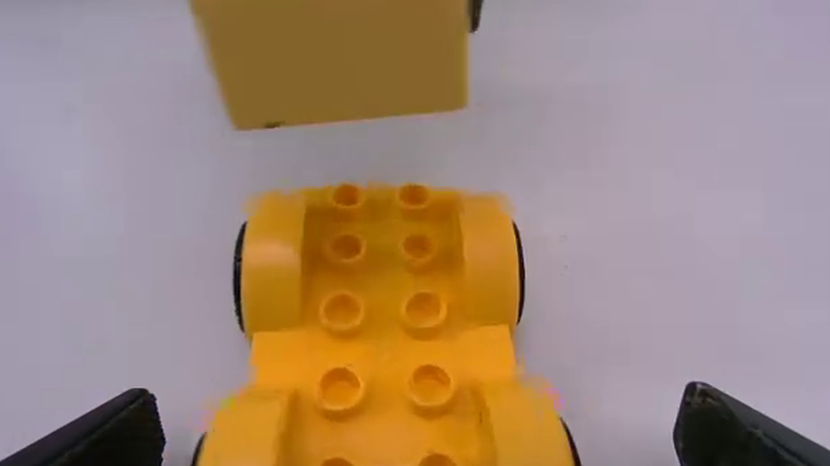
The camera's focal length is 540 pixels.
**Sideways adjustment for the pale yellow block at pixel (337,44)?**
Left 1.0 centimeters

